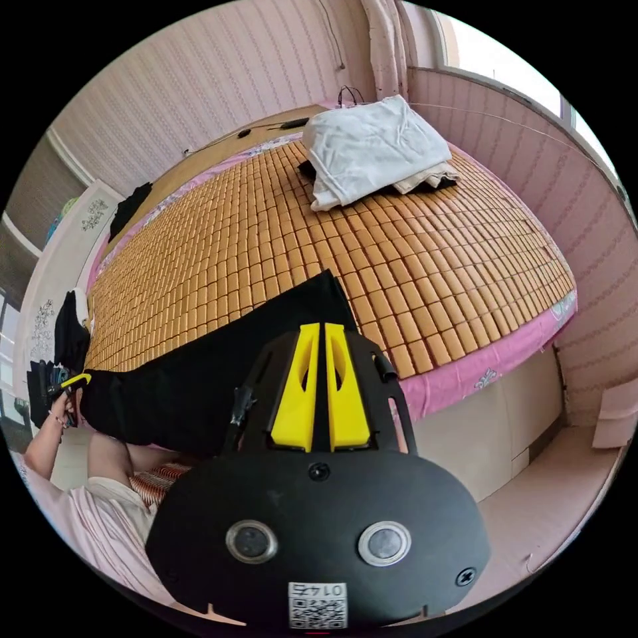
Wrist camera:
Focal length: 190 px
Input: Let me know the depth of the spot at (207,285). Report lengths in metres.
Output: 0.328 m
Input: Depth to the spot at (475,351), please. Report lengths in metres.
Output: 0.201 m
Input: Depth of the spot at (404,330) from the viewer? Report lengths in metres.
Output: 0.231 m
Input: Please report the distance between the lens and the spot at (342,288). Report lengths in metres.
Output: 0.268 m
